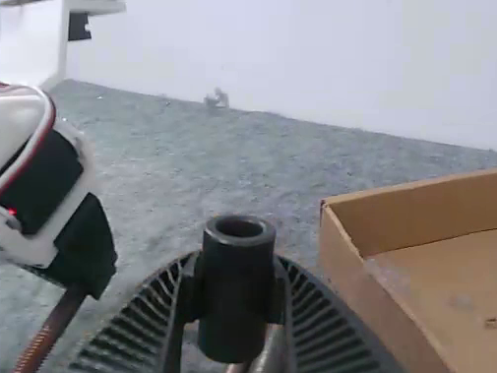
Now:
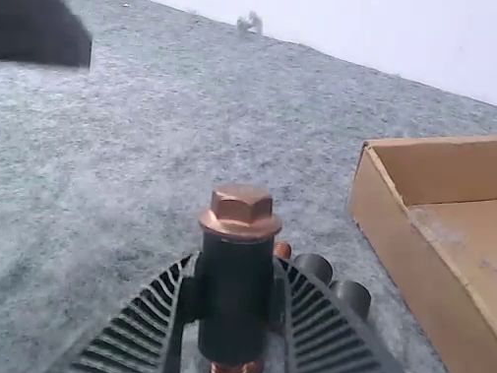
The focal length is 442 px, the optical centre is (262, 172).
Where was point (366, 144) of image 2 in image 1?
[323, 202]
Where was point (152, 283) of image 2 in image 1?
on the gripper
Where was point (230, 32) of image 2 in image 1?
[199, 110]
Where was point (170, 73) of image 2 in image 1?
[144, 156]
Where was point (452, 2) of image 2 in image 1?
[395, 58]
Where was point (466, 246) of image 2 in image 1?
[435, 286]
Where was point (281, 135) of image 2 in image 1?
[252, 202]
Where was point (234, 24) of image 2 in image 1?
[202, 101]
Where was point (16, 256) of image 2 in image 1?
out of view
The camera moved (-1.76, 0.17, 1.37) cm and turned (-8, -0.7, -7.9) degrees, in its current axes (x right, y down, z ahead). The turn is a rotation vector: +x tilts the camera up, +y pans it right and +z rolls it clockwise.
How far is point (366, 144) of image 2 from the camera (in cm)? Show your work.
In image 1: (323, 202)
Lens distortion: small
With the camera's turn undone = (323, 202) rotated by (8, 0.7, 7.9) degrees = (328, 149)
Shift in x = 328 − 366 = -38 px
Pixels from centre = 328 − 262 = 66 px
Depth = (focal length × move right − pixels from centre × move ahead) ÷ shift = (442 × (-1.76) − 66 × 1.37) ÷ (-38) = (-777.92 − 90.42) ÷ (-38) = -868.34 ÷ (-38) = 22.9 cm
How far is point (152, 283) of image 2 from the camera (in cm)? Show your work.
In image 1: it moves with the camera, so can't triangulate
Depth by eye ≈ 10.4 cm
